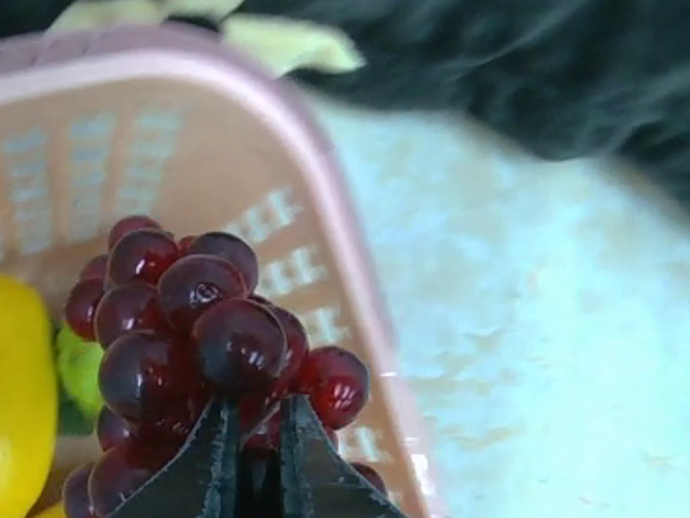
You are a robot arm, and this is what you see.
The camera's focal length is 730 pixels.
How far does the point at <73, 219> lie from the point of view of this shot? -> Approximately 282mm
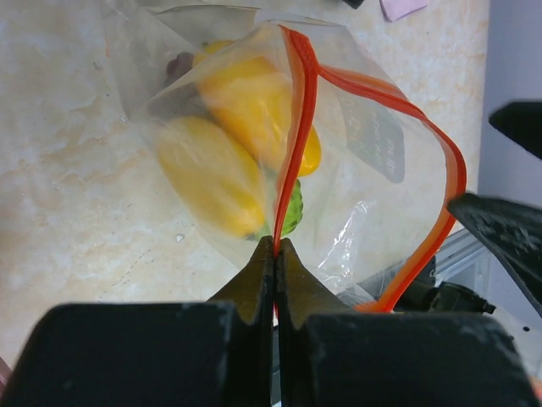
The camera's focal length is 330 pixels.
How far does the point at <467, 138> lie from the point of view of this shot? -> Approximately 602mm
